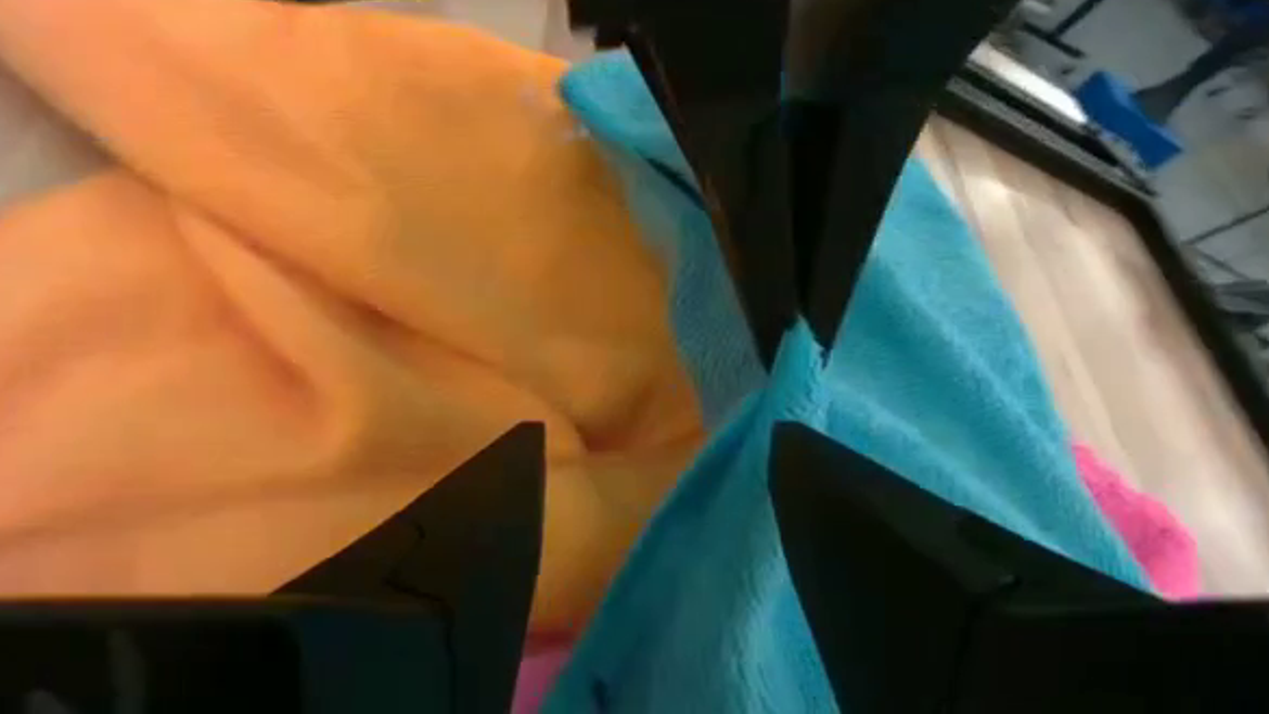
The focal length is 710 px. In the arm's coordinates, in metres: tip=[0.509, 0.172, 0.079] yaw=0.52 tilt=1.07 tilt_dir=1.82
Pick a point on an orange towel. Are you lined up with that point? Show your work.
Orange towel: at (233, 337)
Where the gripper would land if lowered vertically: (497, 586)
Offset right in the picture ~ -0.071 m
Offset up in the picture ~ 0.044 m
Picture right, in the arm's axes = (cos(yaw), sin(yaw)) = (cos(0.52), sin(0.52)) = (0.868, 0.497)
Picture up, in the arm's axes = (-sin(yaw), cos(yaw)) = (-0.497, 0.868)
Move = offset right * picture right + offset up * picture up = -0.071 * (0.868, 0.497) + 0.044 * (-0.497, 0.868) = (-0.083, 0.003) m
Target = tip + move = (0.509, 0.172) + (-0.083, 0.003) = (0.426, 0.175) m
Length of the move = sqrt((-0.083)**2 + 0.003**2) = 0.083 m
Lined up (within 0.02 m)? 0.083 >= 0.02, so no
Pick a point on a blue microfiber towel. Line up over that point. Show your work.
Blue microfiber towel: at (927, 391)
Where the gripper would land if lowered vertically: (497, 586)
Offset right in the picture ~ 0.101 m
Offset up in the picture ~ 0.052 m
Picture right, in the arm's axes = (cos(yaw), sin(yaw)) = (cos(0.52), sin(0.52)) = (0.868, 0.497)
Picture up, in the arm's axes = (-sin(yaw), cos(yaw)) = (-0.497, 0.868)
Move = offset right * picture right + offset up * picture up = 0.101 * (0.868, 0.497) + 0.052 * (-0.497, 0.868) = (0.062, 0.095) m
Target = tip + move = (0.509, 0.172) + (0.062, 0.095) = (0.571, 0.267) m
Length of the move = sqrt(0.062**2 + 0.095**2) = 0.113 m
Lined up before the move (within 0.02 m)? 0.113 >= 0.02, so no
